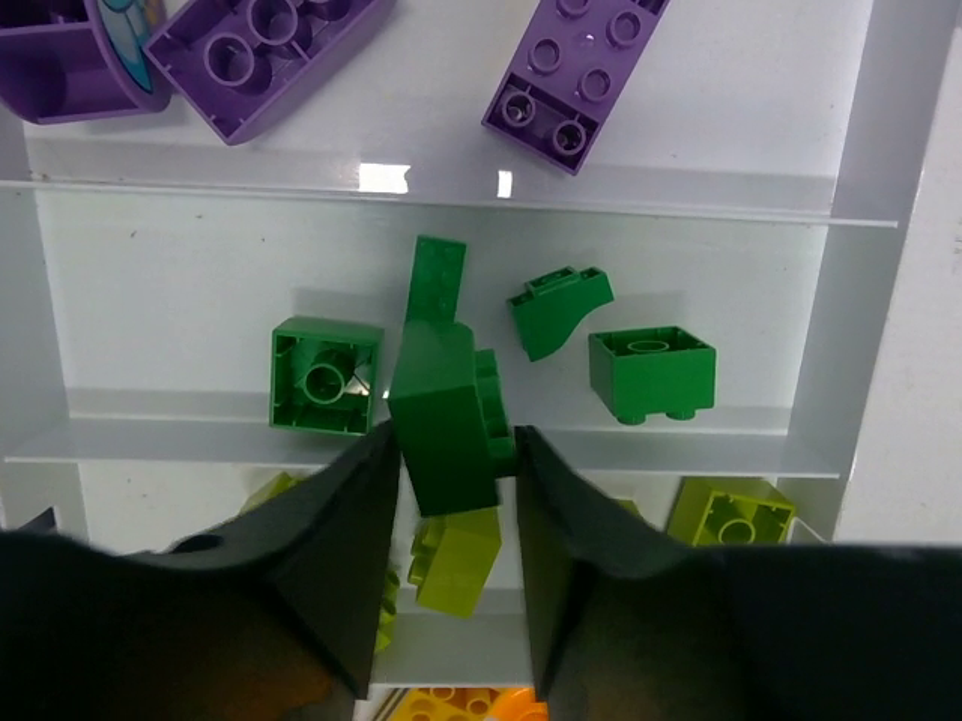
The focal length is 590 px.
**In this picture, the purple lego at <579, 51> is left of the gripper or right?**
Easy: right.

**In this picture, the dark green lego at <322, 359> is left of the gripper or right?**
Easy: left.

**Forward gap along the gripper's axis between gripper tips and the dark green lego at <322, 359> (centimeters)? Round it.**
About 4 cm, forward only.

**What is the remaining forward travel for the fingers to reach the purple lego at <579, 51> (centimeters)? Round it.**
9 cm along the approach axis.

